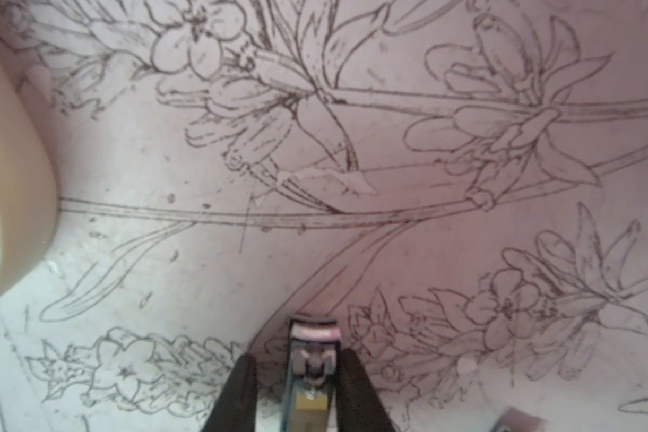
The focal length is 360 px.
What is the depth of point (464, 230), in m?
0.089
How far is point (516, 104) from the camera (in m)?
0.082
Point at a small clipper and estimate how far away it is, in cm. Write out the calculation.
Location: (314, 336)
Opposite edges: (282, 403), (330, 408)
Span in pixels = sqrt((330 - 282)^2 + (408 - 403)^2) = 48 px
True span ≈ 1.2 cm
Distance = focal length * true span / span in pixels = 360 * 1.2 / 48 = 9.0 cm
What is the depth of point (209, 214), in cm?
8.6
